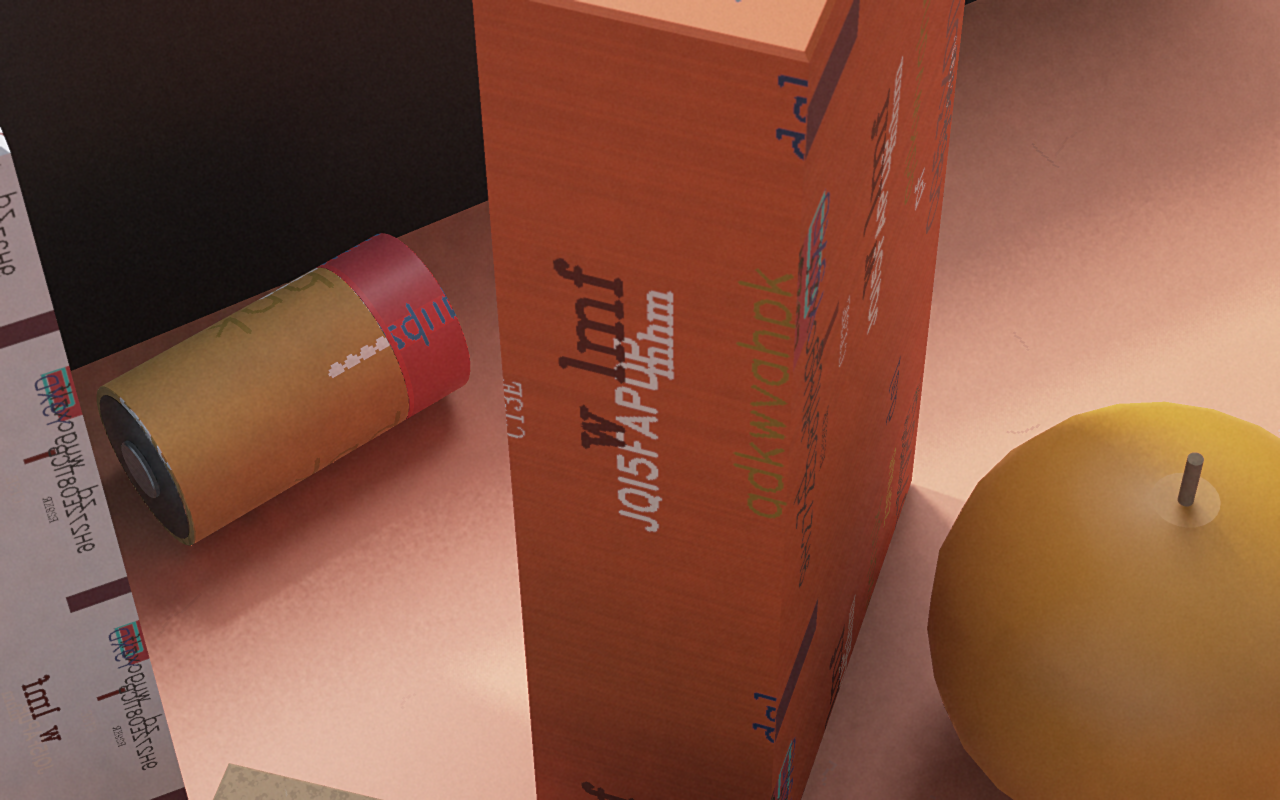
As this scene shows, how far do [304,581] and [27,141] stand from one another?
93 millimetres

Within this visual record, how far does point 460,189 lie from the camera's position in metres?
0.54

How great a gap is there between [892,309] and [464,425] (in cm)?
12.1

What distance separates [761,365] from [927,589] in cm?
15.4

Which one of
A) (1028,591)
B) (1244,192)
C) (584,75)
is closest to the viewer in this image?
(584,75)

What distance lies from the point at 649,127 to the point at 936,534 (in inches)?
7.65

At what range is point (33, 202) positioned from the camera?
0.48 m

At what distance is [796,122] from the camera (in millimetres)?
299

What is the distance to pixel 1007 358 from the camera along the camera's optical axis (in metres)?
0.51

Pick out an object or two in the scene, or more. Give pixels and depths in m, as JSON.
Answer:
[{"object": "battery", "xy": [284, 387], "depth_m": 0.472}]

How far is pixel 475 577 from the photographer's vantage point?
481 mm

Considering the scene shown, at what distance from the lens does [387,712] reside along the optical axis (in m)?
0.46

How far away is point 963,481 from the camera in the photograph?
49.4 cm

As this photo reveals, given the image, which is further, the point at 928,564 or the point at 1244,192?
the point at 1244,192

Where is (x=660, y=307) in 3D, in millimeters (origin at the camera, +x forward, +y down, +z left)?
(332, -12, -3)

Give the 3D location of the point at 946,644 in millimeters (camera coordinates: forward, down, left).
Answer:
(421, 39, -49)

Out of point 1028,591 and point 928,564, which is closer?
point 1028,591

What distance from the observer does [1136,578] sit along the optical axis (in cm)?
39.9
